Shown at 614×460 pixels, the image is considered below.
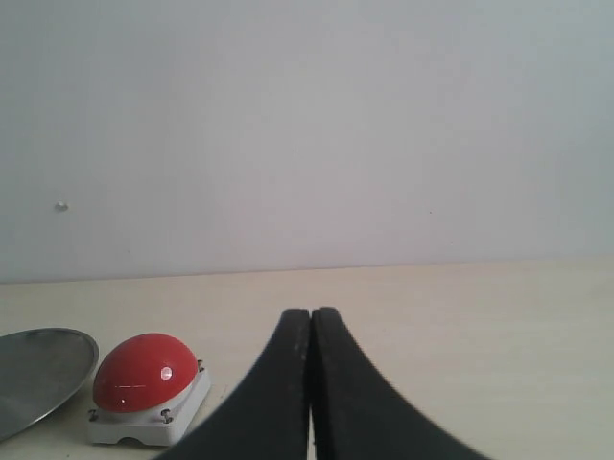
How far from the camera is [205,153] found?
2.177ft

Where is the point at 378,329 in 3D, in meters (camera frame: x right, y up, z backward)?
(0.083, -0.134, -0.540)

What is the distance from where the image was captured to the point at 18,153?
679 millimetres

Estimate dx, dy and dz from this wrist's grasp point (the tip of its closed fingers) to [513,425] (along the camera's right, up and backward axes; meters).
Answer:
(0.169, -0.141, -0.270)

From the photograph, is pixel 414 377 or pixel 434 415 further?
pixel 414 377

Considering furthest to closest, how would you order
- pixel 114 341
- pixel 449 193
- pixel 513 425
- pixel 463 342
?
pixel 449 193
pixel 114 341
pixel 463 342
pixel 513 425

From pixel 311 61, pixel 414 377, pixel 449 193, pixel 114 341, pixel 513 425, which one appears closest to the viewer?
pixel 513 425

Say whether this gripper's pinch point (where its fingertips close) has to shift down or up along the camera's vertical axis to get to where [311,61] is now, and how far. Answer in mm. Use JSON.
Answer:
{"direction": "up", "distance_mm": 227}

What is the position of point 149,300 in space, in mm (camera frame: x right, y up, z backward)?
(-216, -124, -658)

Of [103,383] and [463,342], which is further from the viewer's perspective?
[463,342]

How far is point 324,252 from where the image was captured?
2.315ft

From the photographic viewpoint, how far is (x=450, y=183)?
657mm

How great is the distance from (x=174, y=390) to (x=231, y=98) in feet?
1.253

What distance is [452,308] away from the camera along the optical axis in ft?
1.877

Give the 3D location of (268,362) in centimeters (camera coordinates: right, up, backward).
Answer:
(-0.7, -2.8, -8.9)

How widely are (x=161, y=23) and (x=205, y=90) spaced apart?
96mm

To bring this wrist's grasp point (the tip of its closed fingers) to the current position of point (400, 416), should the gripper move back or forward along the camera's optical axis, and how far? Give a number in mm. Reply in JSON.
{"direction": "back", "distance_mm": 49}

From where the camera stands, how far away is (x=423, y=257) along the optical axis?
69.9 centimetres

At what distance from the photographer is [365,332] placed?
0.538 metres

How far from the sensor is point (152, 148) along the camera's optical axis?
26.17 inches

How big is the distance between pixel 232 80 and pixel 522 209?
1.427ft

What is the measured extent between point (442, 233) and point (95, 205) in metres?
0.509

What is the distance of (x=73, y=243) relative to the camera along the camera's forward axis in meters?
0.726

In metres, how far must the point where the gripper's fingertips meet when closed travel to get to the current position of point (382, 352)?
0.402

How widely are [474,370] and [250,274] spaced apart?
354mm

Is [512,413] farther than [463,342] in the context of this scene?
No

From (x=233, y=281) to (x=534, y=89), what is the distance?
0.481 m
